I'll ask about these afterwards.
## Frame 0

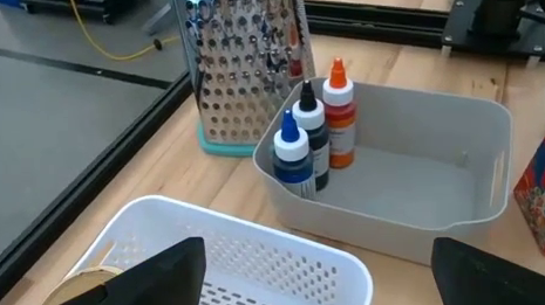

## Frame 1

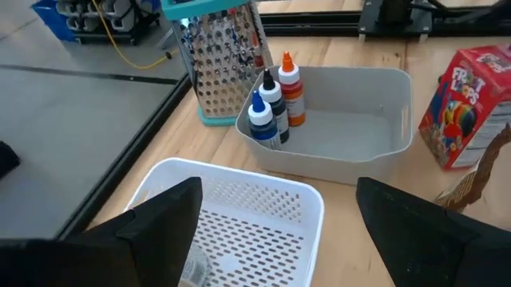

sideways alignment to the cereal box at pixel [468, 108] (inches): 8 to the right
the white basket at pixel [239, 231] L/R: left
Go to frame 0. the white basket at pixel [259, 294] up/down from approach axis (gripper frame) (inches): 5 down
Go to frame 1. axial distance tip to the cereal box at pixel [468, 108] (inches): 6
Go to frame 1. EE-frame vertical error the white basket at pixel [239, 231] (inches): 6 down
